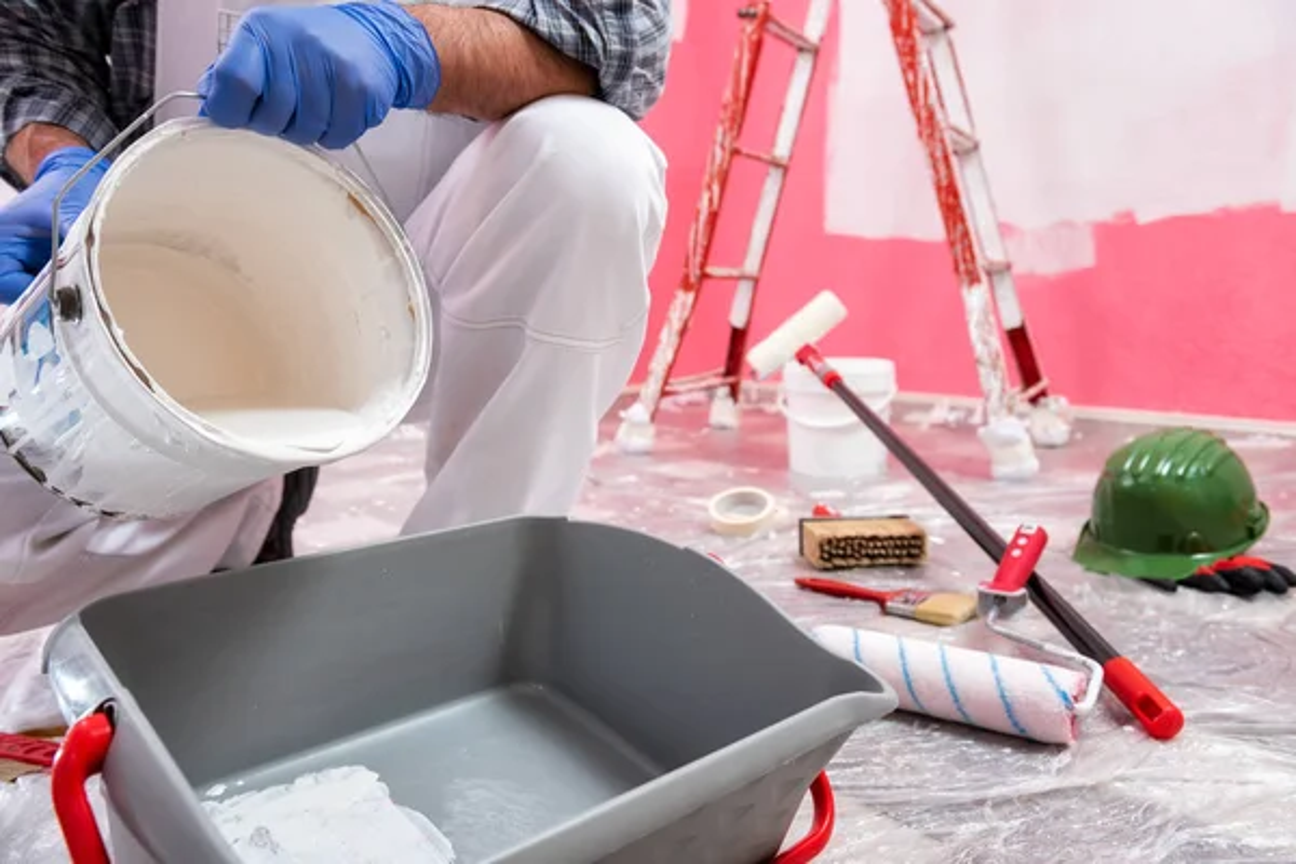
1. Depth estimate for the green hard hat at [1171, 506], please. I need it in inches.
67.1 inches
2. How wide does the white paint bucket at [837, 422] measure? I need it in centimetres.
21.5 centimetres
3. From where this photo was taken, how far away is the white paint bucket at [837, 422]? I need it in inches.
91.5 inches
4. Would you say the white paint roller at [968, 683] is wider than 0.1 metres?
nope
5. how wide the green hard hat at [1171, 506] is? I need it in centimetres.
22.6 centimetres
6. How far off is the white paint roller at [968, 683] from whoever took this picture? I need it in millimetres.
1274 millimetres
